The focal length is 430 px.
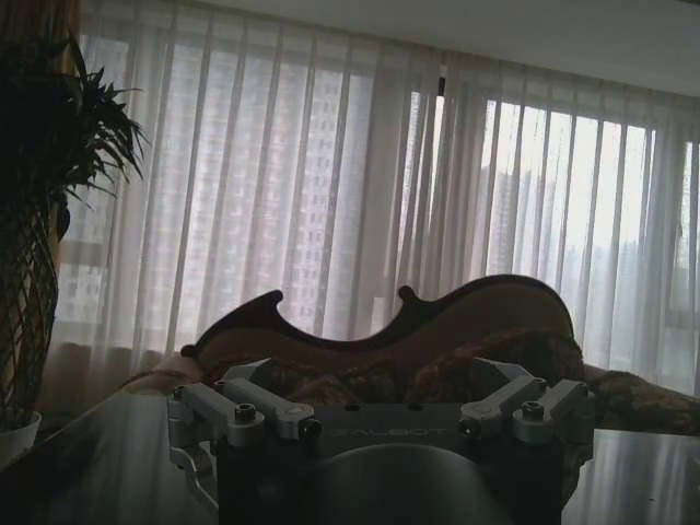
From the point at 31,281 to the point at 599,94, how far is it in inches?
124.77

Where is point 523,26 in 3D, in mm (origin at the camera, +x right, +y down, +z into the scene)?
(825, -1154, 2036)

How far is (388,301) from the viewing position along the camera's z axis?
2423 millimetres

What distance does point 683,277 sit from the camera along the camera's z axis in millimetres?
2720

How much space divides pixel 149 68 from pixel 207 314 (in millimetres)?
1352

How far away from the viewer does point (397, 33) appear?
2243mm

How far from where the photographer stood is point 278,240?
2.36 meters

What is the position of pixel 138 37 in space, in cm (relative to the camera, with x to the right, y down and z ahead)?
(-113.0, -123.0, 227.7)

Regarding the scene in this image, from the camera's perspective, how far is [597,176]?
266.0 cm

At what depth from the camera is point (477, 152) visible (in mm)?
2554

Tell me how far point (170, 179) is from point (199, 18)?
0.90 metres

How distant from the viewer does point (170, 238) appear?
2.29 meters

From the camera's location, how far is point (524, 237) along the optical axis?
8.487ft

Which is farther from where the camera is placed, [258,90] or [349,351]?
[258,90]

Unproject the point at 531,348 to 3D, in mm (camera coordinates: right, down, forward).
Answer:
(689, 306, 1635)

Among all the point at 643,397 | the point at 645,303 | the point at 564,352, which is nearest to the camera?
the point at 643,397

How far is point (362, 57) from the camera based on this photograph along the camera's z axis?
2437 millimetres

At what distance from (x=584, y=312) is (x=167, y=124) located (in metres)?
2.65

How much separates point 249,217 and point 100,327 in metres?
0.97

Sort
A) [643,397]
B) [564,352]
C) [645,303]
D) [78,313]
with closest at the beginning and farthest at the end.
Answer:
[643,397] < [564,352] < [78,313] < [645,303]

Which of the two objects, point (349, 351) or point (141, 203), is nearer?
point (349, 351)

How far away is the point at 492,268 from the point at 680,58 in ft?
4.55

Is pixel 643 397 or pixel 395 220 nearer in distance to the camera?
pixel 643 397
